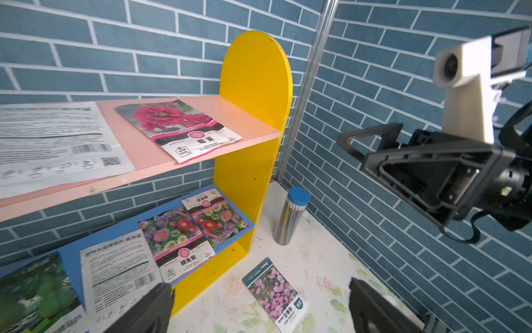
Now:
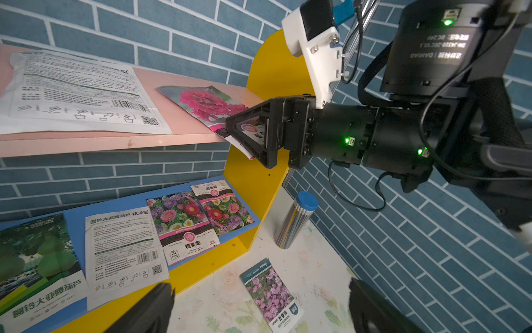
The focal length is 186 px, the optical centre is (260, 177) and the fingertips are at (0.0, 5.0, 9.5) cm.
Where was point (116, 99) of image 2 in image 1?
[76, 144]
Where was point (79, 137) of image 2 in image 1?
[35, 197]
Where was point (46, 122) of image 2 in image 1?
[1, 190]
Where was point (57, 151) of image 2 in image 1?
[15, 215]
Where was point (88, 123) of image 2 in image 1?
[44, 180]
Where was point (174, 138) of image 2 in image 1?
[138, 173]
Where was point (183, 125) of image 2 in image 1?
[148, 157]
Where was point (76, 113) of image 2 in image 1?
[32, 173]
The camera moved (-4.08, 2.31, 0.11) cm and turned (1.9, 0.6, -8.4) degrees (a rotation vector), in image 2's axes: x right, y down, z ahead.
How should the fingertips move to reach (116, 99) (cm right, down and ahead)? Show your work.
In image 1: (76, 144)
Lens distortion: small
With the camera's turn undone = (76, 144) rotated by (-1.9, -0.6, 8.4) degrees = (80, 123)
Shift in x = 80 - 116 = -36 px
Pixels from centre = 80 - 260 = -180 px
Depth = (focal length * move right - pixels from centre * move ahead) / shift = (186 * (-4.08) - (-180) * 0.11) / (-36) = (-758.88 - (-19.8)) / (-36) = -739.08 / (-36) = 20.5 cm
Right of the camera ≈ -15.8 cm
Down from the camera ≈ -8.1 cm
From the fingertips = (right, down, depth) - fingertips = (-15.8, -8.1, 20.5) - (0.0, 5.0, 9.5) = (-15.8, -13.1, 11.0) cm
Is that point where the fingertips would close? no
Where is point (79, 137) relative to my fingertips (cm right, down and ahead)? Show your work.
In image 1: (35, 197)
Lens distortion: small
With the camera's turn undone = (35, 197) rotated by (-1.9, -0.6, 8.4) degrees = (29, 170)
Shift in x = 29 - 79 = -50 px
Pixels from centre = 29 - 260 = -231 px
Depth = (focal length * move right - pixels from centre * move ahead) / shift = (186 * (-4.08) - (-231) * 0.11) / (-50) = (-758.88 - (-25.41)) / (-50) = -733.47 / (-50) = 14.7 cm
Right of the camera = (x - centre x) * depth / focal length = (79 - 260) * 14.7 / 186 = -14.3 cm
Down from the camera = (y - centre y) * depth / focal length = (137 - 177) * 14.7 / 186 = -3.2 cm
From the fingertips = (right, down, depth) - fingertips = (-14.3, -3.2, 14.7) - (0.0, 5.0, 9.5) = (-14.3, -8.2, 5.2) cm
Is that point where the fingertips would close? no
